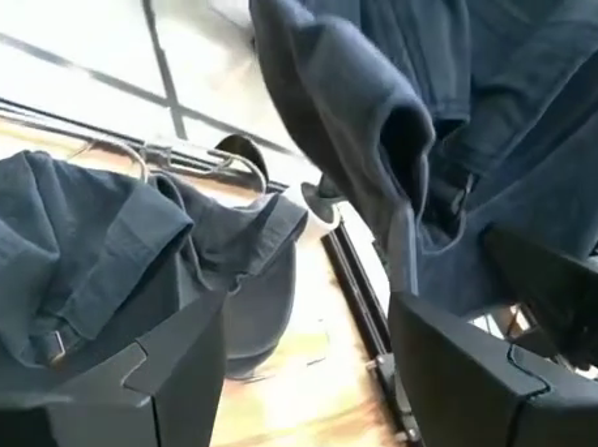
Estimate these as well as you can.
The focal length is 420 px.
Lining up with the spot near [472, 145] — what's the left/right and up/down move for the gripper? Round it.
Shift 0.09 m to the right and 0.03 m up.

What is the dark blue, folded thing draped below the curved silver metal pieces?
It's a piece of dark blue fabric that looks like clothing.

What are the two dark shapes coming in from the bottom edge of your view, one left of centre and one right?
My gripper's fingers.

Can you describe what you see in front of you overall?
I see dark blue fabric items, which look like clothes, on the left and at the upper right, with thin metal bars and curved hooks near them. Behind them is a bright, light brown surface, and at the upper left there's a white area crossed by grey lines. My gripper's dark fingers reach in from the bottom.

tcp to the spot near [472, 145] along the approach axis, how far
Round it.
Roughly 0.12 m.

